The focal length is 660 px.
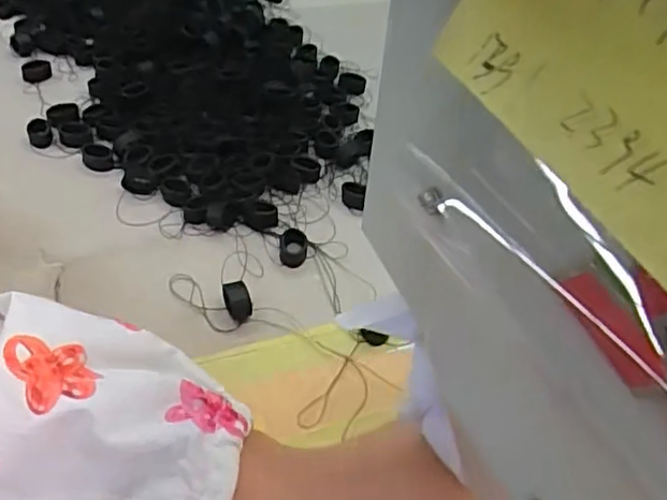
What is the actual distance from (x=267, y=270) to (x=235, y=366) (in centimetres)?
6.3

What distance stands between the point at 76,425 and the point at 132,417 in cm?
1.7

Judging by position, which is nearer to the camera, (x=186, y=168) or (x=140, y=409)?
(x=140, y=409)

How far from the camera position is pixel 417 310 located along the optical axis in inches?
7.65

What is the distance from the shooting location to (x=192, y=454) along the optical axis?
0.20 m

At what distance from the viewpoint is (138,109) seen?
0.43 metres

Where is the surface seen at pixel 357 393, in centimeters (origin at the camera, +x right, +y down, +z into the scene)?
(1.0, 6.4, 29.5)

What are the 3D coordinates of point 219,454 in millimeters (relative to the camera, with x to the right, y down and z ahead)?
(-36, 65, 208)

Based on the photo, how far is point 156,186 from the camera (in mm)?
389

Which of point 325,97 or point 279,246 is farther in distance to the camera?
point 325,97

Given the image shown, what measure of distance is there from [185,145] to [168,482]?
254 mm

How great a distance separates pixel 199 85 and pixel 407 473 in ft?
1.15

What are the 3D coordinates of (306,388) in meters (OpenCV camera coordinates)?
(-0.012, 0.062, 0.295)

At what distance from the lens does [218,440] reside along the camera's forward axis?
0.694 feet

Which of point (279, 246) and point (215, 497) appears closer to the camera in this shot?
point (215, 497)

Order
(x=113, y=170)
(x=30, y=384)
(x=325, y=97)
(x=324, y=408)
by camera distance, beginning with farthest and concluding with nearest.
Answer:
(x=325, y=97), (x=113, y=170), (x=324, y=408), (x=30, y=384)

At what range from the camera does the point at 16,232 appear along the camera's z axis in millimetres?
345

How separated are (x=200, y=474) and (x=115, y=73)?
0.34 m

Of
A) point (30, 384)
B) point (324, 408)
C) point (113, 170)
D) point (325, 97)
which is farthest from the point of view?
point (325, 97)

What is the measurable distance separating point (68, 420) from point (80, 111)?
0.29 metres

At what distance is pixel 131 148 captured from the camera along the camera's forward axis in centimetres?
40.5

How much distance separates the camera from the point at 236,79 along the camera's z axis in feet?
1.58

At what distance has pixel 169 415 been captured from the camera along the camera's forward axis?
21.4cm
